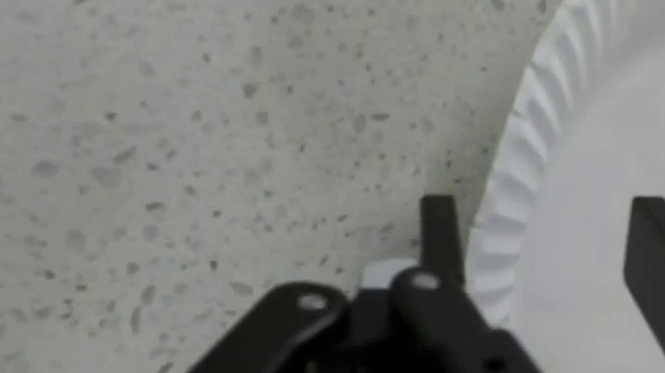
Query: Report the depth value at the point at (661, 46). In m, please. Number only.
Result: 0.198
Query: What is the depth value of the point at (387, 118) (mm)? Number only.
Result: 166
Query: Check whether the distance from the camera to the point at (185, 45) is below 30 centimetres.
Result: Yep
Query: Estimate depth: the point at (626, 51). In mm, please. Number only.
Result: 188
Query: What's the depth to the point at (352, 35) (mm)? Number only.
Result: 157
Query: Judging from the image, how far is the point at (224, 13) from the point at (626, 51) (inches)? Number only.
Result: 4.2
